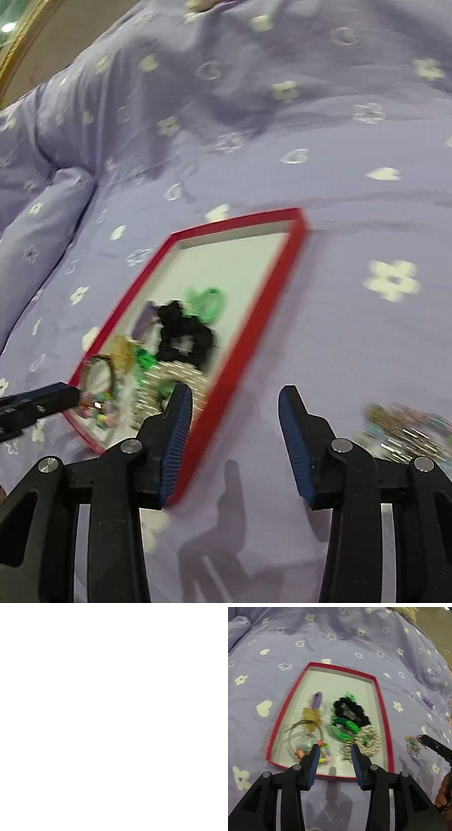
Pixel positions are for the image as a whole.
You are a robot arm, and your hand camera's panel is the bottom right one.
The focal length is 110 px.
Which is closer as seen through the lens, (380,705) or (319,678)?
(380,705)

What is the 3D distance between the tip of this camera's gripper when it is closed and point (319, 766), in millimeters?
58

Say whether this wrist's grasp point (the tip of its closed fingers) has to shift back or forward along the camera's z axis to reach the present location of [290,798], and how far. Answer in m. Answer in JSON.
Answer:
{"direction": "back", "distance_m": 0.085}

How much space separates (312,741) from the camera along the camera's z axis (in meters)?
0.18

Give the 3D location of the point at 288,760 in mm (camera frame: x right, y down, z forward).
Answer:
(-84, 69, 152)

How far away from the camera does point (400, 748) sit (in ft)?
0.73

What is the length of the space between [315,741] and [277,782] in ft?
0.40

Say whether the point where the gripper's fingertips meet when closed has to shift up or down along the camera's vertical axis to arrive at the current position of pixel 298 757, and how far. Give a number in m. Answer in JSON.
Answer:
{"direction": "down", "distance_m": 0.021}

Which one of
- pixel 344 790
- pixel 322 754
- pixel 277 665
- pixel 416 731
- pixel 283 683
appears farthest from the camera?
pixel 416 731

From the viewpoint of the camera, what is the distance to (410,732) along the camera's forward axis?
0.27 m

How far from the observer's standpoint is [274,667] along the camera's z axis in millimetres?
243

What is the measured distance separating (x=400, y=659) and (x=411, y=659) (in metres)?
0.08

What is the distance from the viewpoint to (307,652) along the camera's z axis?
1.036ft

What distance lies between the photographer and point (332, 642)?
0.36 metres

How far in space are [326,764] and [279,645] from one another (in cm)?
43.1

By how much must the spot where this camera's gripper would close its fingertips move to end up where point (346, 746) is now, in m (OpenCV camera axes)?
(0.018, 0.011, 0.050)

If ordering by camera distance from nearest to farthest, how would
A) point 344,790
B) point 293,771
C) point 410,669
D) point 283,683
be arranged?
point 293,771, point 344,790, point 283,683, point 410,669

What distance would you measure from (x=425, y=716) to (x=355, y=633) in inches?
18.79

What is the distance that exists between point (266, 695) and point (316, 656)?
227 mm

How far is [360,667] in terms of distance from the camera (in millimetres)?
352

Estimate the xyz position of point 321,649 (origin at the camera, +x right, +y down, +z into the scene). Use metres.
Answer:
(-0.067, -0.260, 0.336)

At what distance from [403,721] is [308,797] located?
30.9cm

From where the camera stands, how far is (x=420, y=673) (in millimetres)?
462

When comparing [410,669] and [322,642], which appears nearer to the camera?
[322,642]

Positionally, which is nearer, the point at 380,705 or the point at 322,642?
the point at 380,705

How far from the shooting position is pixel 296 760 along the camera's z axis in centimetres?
15.5

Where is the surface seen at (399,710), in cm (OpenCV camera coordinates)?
(19.3, -2.7, 30.3)
